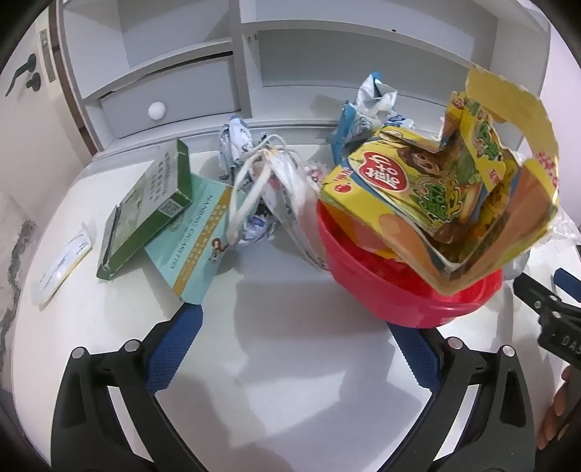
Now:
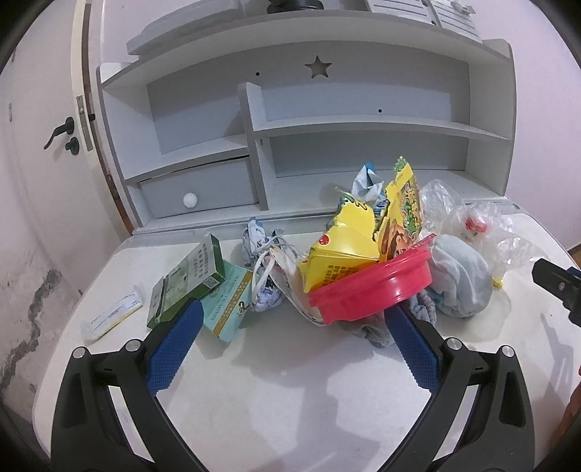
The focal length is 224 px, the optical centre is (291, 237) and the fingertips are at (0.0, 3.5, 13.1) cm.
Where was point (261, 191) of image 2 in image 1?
[244, 96]
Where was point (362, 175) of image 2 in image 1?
[368, 84]
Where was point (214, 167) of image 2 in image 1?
[188, 69]
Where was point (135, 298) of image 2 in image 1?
[84, 240]
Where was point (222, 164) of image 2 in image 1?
[198, 64]
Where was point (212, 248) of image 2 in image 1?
[176, 157]
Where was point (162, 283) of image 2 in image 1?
[114, 215]
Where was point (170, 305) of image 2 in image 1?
[119, 246]
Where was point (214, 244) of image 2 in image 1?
[179, 152]
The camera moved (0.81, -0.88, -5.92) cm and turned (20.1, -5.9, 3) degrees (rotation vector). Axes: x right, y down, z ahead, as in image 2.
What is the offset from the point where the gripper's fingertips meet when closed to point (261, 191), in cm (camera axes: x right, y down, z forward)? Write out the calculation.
In image 1: (244, 96)
Lens distortion: too large to triangulate
Depth ≈ 32.5 cm
Right of the camera ≈ -4.5 cm
Down from the camera ≈ -6.8 cm
Offset = (right, down, depth) - fingertips = (-4.5, -6.8, 32.5) - (0.0, 3.5, 13.1) = (-4.5, -10.3, 19.4) cm
Would the fingertips close on that exact spot? no
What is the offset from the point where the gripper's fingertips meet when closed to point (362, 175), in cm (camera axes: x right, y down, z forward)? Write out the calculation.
In image 1: (368, 84)
Lens distortion: too large to triangulate
Depth ≈ 26.6 cm
Right of the camera ≈ 8.9 cm
Down from the camera ≈ -7.9 cm
Offset = (right, down, depth) - fingertips = (8.9, -7.9, 26.6) - (0.0, 3.5, 13.1) = (8.9, -11.4, 13.5) cm
Would the fingertips close on that exact spot? no
